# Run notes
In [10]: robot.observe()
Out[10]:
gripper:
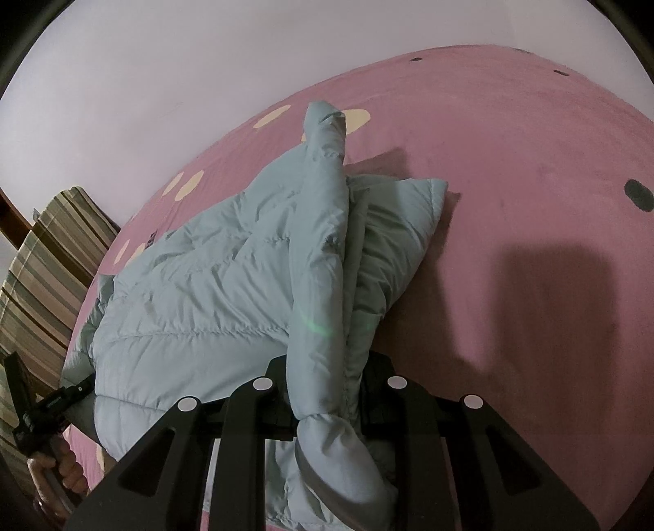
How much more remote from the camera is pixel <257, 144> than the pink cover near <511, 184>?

I'd say 264 mm.

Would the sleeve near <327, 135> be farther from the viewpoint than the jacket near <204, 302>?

No.

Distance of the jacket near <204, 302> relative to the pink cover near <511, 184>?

It's about 239 mm.

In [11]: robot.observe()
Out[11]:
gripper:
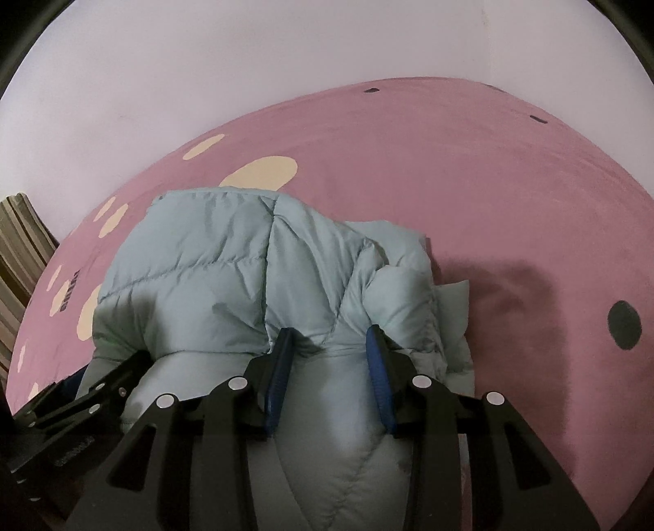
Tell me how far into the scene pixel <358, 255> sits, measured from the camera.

125 mm, roughly.

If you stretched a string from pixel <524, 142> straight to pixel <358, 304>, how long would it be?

The distance is about 302 mm.

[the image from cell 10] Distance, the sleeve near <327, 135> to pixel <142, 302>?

Estimated: 240 mm.

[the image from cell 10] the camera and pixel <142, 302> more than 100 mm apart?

Yes.

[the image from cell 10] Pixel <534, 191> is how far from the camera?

Approximately 124 mm.

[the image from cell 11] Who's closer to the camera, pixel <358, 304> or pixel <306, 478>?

Closer: pixel <306, 478>

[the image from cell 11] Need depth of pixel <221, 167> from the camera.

About 309 mm.

